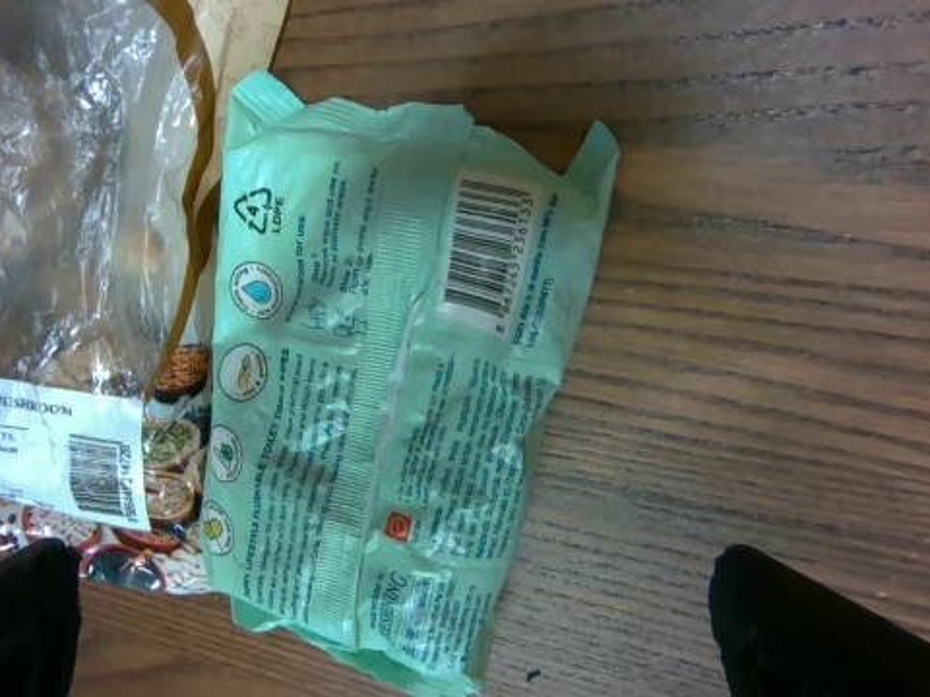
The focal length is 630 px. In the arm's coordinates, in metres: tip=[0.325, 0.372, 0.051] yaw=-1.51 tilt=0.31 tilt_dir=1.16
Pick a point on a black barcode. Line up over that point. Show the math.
Black barcode: pixel (99, 463)
Where the gripper would land: (455, 477)
Gap right in the image ≈ -0.086 m
Gap up in the image ≈ -0.009 m (measured in the arm's xy plane; from this camera angle, the point appears above the landing spot)
Image right, in the arm's axes = (cos(yaw), sin(yaw)) = (cos(-1.51), sin(-1.51)) = (0.061, -0.998)
Image up, in the arm's axes = (-sin(yaw), cos(yaw)) = (0.998, 0.061)
Move = gap right · image right + gap up · image up = -0.086 · (0.061, -0.998) + (-0.009) · (0.998, 0.061) = (-0.014, 0.085) m
Goal = tip + move = (0.325, 0.372) + (-0.014, 0.085) = (0.311, 0.457) m
Length of the move = √((-0.014)² + 0.085²) = 0.086 m
Lined up before moving (within 0.02 m)? 0.086 ≥ 0.02, so no
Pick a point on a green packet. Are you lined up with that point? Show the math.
Green packet: pixel (409, 242)
Where the gripper would land: (455, 477)
Gap right in the image ≈ -0.011 m
Gap up in the image ≈ 0.046 m
Image right, in the arm's axes = (cos(yaw), sin(yaw)) = (cos(-1.51), sin(-1.51)) = (0.061, -0.998)
Image up, in the arm's axes = (-sin(yaw), cos(yaw)) = (0.998, 0.061)
Move = gap right · image right + gap up · image up = -0.011 · (0.061, -0.998) + 0.046 · (0.998, 0.061) = (0.045, 0.014) m
Goal = tip + move = (0.325, 0.372) + (0.045, 0.014) = (0.370, 0.386) m
Length of the move = √(0.045² + 0.014²) = 0.047 m
Lined up (within 0.02 m)? 0.047 ≥ 0.02, so no
